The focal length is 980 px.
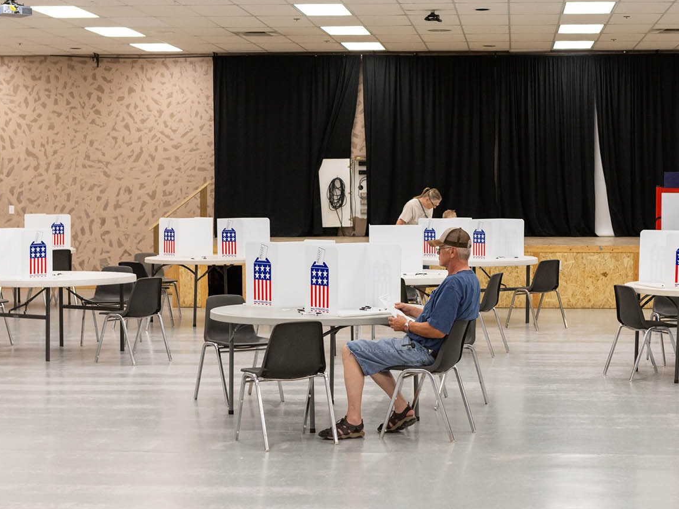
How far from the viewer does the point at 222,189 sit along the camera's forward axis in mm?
15454

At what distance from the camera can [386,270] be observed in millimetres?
6017

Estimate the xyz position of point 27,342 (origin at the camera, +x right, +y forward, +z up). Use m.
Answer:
(-3.04, 9.62, -0.85)

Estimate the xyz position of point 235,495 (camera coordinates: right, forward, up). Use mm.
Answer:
(-479, 4514, -1108)

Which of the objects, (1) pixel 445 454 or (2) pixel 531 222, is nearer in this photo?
(1) pixel 445 454

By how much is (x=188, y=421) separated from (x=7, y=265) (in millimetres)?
3207

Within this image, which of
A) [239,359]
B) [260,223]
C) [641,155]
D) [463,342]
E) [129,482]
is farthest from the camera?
[641,155]

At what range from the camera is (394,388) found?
574cm

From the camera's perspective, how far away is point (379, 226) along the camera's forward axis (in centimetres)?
864

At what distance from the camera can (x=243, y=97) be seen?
15.4 m

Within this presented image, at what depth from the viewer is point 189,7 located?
37.6ft

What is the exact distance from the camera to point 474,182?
50.3ft

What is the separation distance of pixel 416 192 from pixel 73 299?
17.9 ft

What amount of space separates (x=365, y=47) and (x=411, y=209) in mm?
4042

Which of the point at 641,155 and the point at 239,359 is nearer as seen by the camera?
the point at 239,359

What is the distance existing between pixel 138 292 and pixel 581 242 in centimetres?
771

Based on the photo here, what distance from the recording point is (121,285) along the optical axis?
9016 mm

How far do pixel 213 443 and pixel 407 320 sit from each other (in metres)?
1.28

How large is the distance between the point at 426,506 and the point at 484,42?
10.9 metres

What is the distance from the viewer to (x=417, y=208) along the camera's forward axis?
456 inches

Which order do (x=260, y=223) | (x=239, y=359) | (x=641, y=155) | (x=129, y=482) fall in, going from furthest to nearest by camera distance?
1. (x=641, y=155)
2. (x=260, y=223)
3. (x=239, y=359)
4. (x=129, y=482)

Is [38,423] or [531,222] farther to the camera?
[531,222]

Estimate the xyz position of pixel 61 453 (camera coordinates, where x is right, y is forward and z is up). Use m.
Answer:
(-1.49, 5.29, -1.07)
